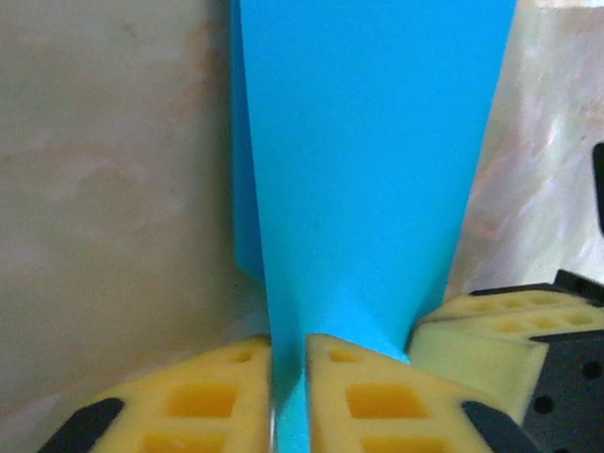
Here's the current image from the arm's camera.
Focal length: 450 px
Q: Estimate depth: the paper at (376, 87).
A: approximately 10.0 cm
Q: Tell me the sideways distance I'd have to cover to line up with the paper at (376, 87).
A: right by 1.9 cm
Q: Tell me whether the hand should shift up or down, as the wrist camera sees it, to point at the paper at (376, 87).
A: up
